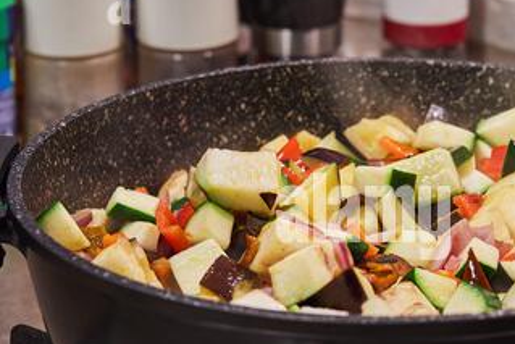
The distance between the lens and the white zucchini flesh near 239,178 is 80.3 centimetres.
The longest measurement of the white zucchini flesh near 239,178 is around 3.5 centimetres.
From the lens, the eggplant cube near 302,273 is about 71.6 centimetres away.
